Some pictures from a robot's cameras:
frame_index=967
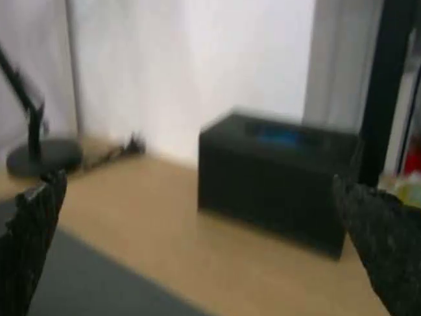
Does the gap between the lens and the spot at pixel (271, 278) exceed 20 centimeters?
yes
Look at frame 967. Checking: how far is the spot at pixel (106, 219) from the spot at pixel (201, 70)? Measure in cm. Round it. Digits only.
26
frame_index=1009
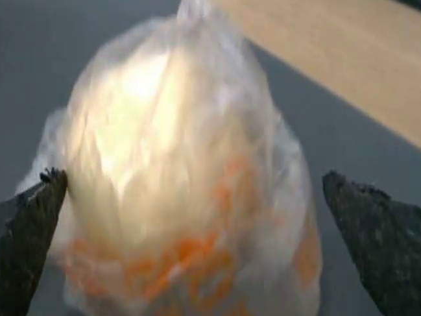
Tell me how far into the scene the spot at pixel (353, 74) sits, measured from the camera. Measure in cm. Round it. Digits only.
21
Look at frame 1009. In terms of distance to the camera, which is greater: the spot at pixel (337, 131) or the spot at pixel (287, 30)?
spot at pixel (287, 30)
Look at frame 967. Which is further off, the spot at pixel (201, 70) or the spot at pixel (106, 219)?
spot at pixel (201, 70)
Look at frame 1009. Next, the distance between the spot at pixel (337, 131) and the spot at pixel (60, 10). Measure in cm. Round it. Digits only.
19
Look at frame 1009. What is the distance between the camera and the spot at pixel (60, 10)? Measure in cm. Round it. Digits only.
21
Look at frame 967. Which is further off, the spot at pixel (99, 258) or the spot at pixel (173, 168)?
spot at pixel (173, 168)
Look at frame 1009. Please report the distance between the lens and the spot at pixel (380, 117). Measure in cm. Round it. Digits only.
19
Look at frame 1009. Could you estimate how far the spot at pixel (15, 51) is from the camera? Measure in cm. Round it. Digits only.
18
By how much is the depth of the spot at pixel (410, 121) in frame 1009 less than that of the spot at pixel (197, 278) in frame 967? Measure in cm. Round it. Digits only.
16
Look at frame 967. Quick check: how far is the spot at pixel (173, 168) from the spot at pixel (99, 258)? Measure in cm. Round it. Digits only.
25
